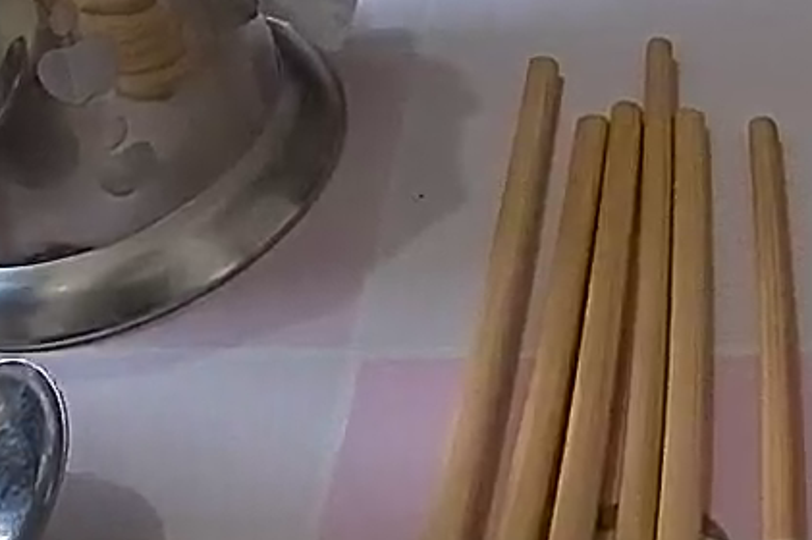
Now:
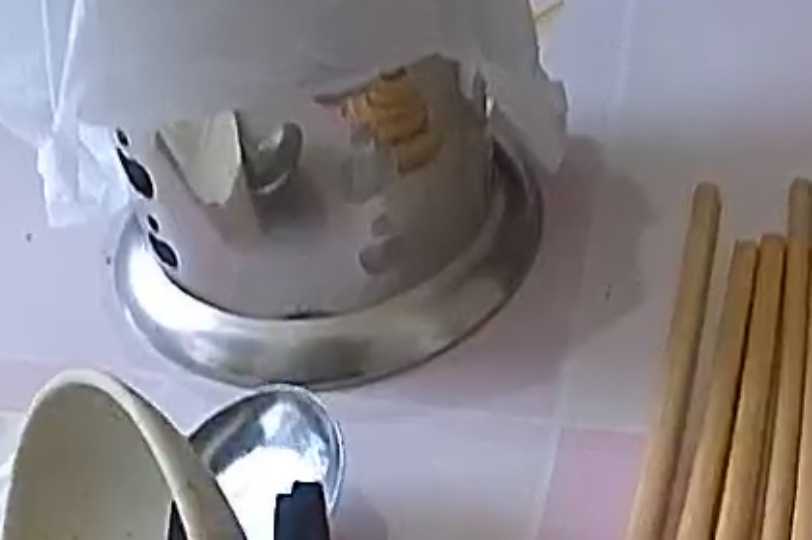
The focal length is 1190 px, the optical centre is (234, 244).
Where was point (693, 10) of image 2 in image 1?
out of view
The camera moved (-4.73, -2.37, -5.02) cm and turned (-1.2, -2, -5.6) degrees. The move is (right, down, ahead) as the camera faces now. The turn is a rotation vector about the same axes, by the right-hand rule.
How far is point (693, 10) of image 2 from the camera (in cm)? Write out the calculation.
Same point in image 1: out of view, so can't triangulate
Depth by eye ≈ 38.1 cm
